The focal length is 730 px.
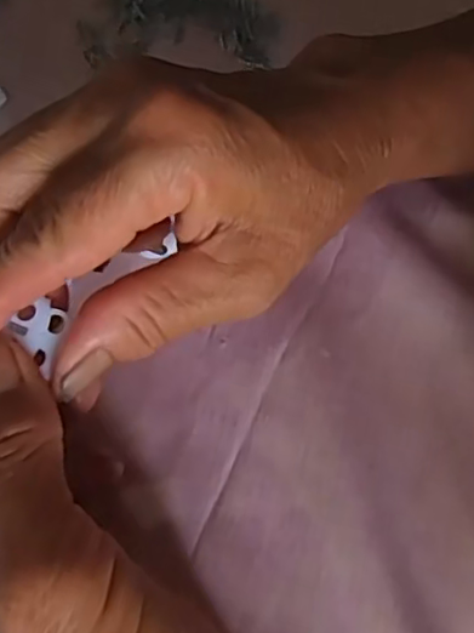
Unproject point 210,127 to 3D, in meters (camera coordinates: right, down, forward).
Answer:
(-0.007, -0.048, 0.179)

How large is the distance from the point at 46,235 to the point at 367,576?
142mm

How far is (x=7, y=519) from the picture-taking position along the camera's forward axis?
16.9cm

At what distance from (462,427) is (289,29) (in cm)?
18.3

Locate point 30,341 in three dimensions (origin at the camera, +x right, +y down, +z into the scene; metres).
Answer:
(-0.056, 0.006, 0.201)

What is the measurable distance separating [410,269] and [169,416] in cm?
10.0

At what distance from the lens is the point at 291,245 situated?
0.210m

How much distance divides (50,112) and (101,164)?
2.8 centimetres

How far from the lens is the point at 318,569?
242mm

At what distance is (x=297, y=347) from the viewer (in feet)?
0.862

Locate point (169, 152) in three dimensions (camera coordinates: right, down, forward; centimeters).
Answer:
(-1.7, -4.1, 17.6)

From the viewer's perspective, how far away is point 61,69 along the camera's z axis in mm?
305

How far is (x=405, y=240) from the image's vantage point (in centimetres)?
27.4

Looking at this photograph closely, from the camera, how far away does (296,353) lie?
0.861ft

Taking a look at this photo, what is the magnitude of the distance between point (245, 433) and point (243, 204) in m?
0.092

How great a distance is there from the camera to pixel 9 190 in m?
0.191

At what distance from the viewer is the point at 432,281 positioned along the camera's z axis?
0.877ft
